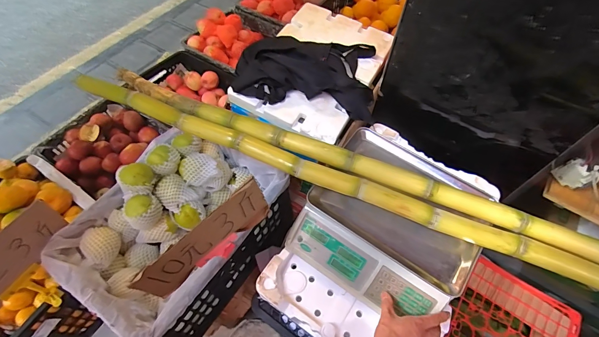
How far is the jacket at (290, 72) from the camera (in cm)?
79.5
